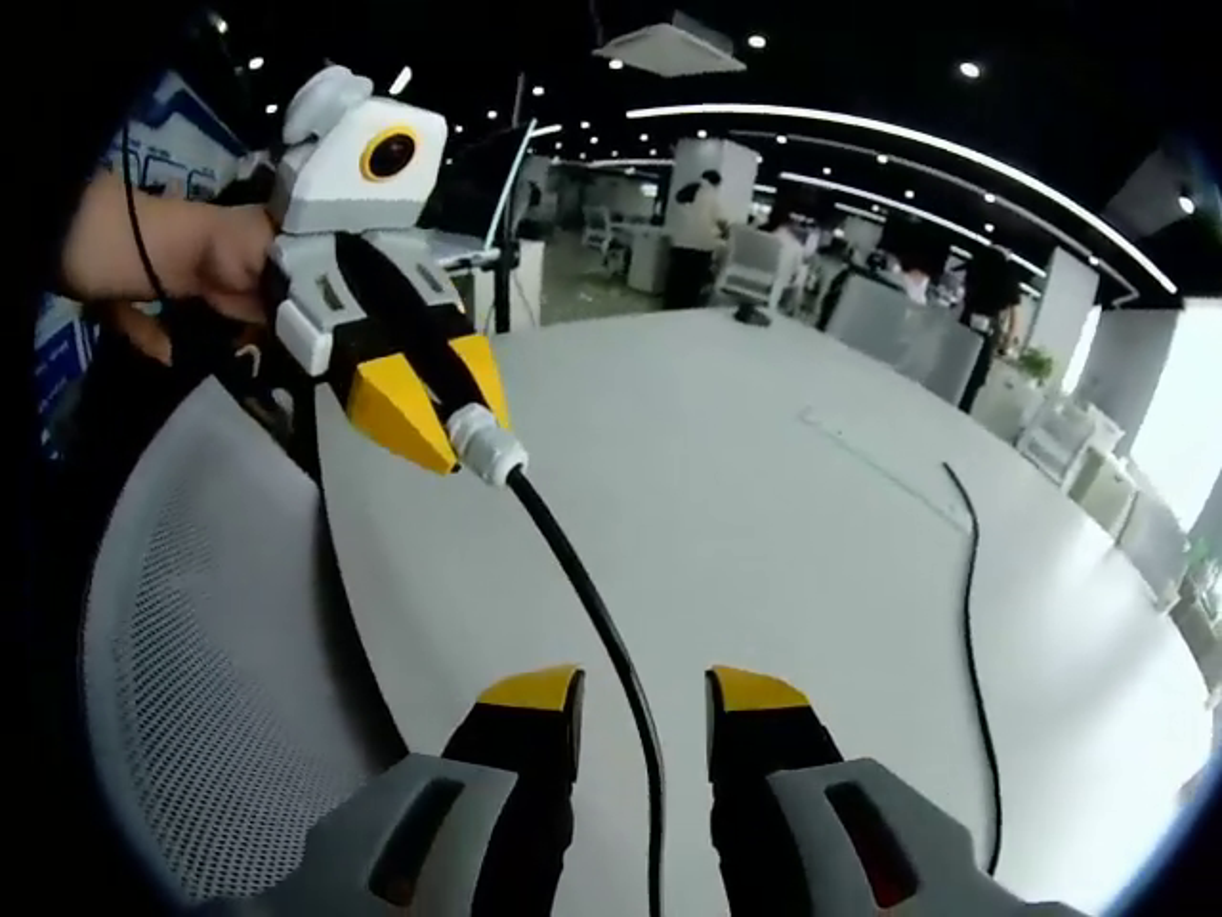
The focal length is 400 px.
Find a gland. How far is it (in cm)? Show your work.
Location: (491, 455)
Opposite edges: (463, 468), (503, 428)
Apparent span = √((503 − 463)² + (468 − 428)²) = 57 px
Real span ≈ 1.7 cm
Depth = focal length × real span ÷ apparent span = 400 × 1.7 ÷ 57 = 11.9 cm
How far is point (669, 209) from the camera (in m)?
4.73
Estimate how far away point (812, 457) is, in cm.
46.7
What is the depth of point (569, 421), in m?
0.45
